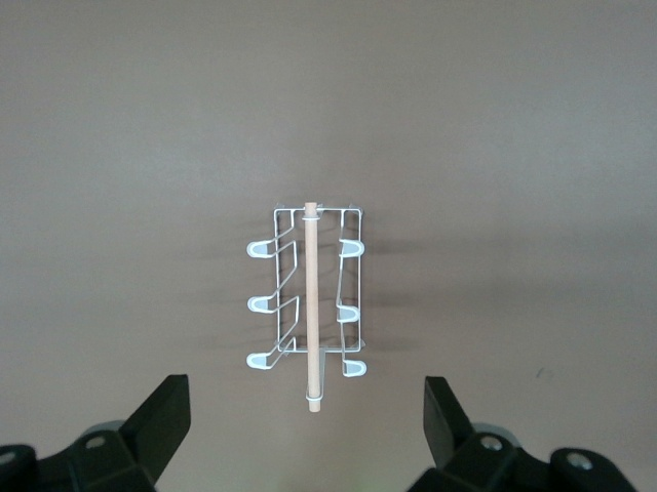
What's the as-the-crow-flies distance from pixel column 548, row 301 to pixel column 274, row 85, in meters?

Just about 0.544 meters.

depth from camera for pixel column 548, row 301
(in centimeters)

63.1 centimeters, roughly.

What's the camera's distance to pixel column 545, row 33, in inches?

Roughly 22.6 inches.

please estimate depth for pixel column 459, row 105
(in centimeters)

The camera is 59.1 centimeters from pixel column 459, row 105.

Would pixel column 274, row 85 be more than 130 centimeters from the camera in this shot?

no

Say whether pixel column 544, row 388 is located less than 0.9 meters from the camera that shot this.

yes

